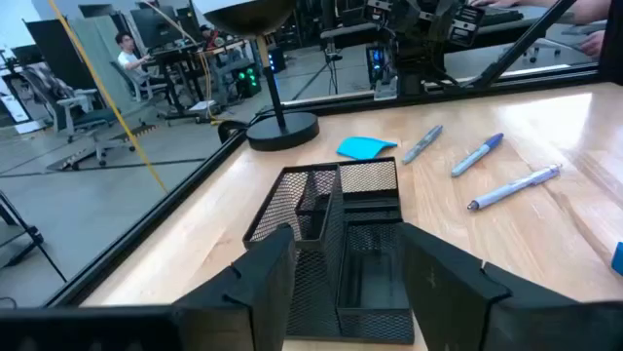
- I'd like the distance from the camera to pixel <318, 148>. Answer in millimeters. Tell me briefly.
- Pixel <318, 148> appears at a camera distance of 594 mm.
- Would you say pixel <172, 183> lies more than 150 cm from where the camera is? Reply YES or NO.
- YES.
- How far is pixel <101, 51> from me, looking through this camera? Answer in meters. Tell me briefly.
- The z-distance from the camera to pixel <101, 51> is 5.185 m.
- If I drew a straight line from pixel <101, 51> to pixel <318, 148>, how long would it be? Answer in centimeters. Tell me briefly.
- Measured in 3D, the distance from pixel <101, 51> to pixel <318, 148> is 615.4 cm.
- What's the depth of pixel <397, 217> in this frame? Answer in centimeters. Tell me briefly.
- The distance from the camera to pixel <397, 217> is 35.0 cm.
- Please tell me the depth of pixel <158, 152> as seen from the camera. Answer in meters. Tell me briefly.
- The distance from the camera to pixel <158, 152> is 3.797 m.
